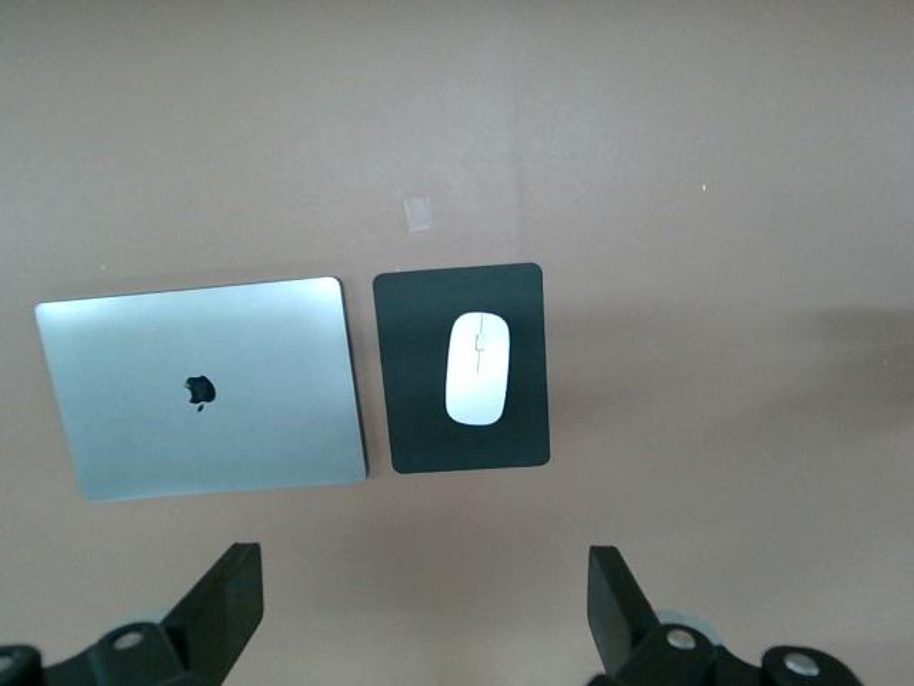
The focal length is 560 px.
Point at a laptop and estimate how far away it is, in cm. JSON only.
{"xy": [204, 389], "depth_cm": 55.1}
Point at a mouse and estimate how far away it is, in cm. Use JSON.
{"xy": [480, 336], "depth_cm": 53.7}
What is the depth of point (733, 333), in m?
0.533
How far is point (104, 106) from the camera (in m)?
0.499
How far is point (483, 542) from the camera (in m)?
0.591
